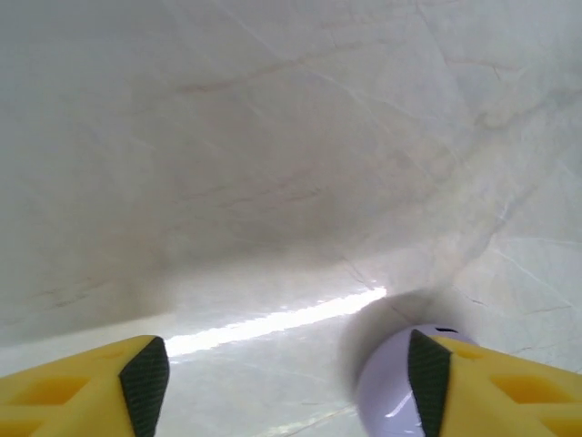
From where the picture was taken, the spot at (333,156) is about 10.6 centimeters away.
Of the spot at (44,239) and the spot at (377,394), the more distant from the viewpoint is the spot at (377,394).
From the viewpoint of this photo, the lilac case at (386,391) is 11.2 centimeters away.
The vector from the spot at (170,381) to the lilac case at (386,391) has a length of 6.9 centimeters.
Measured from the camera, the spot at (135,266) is 10.0 centimeters away.
